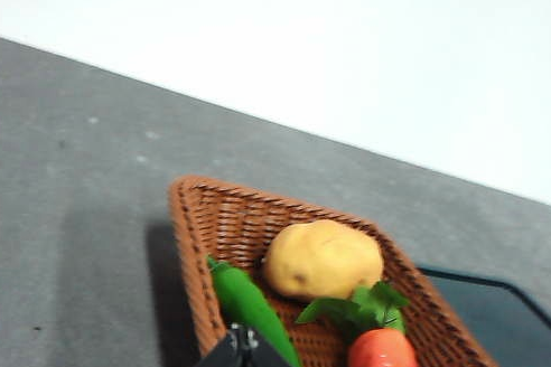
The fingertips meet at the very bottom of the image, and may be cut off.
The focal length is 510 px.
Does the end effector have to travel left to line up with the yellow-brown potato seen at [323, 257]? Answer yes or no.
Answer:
no
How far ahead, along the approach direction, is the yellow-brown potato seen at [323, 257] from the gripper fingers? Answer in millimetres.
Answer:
Approximately 220 millimetres.
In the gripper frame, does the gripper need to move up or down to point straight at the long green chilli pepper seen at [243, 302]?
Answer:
In the tool frame, the vertical direction toward the long green chilli pepper seen at [243, 302] is down.
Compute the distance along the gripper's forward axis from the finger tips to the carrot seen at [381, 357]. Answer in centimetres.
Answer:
That'd be 16 centimetres.
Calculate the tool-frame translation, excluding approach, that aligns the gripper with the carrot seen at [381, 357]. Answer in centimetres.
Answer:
The alignment correction needed for the carrot seen at [381, 357] in the gripper frame is 8 centimetres right and 10 centimetres down.
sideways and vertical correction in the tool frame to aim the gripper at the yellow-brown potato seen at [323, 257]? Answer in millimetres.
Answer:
Aligning the claw with the yellow-brown potato seen at [323, 257] in the gripper's own frame takes 54 millimetres right and 63 millimetres down.
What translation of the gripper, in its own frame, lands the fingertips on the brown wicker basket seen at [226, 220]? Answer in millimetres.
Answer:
In the end effector's own frame, reaching the brown wicker basket seen at [226, 220] takes a move of 14 millimetres left, 51 millimetres down and 268 millimetres forward.
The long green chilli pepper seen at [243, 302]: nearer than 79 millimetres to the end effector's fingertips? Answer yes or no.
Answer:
no
